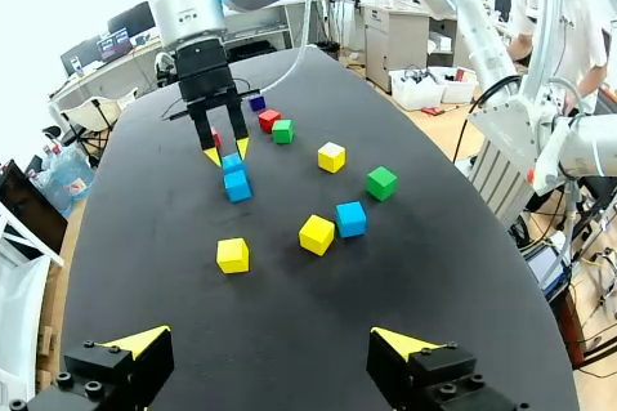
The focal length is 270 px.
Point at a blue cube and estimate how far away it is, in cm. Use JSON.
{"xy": [352, 220], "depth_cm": 30.5}
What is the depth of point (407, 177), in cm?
36.6
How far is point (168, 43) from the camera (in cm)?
27.8
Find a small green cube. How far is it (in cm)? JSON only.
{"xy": [284, 129], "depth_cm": 43.5}
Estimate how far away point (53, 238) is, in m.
1.474
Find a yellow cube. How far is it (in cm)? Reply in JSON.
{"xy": [317, 229], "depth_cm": 30.6}
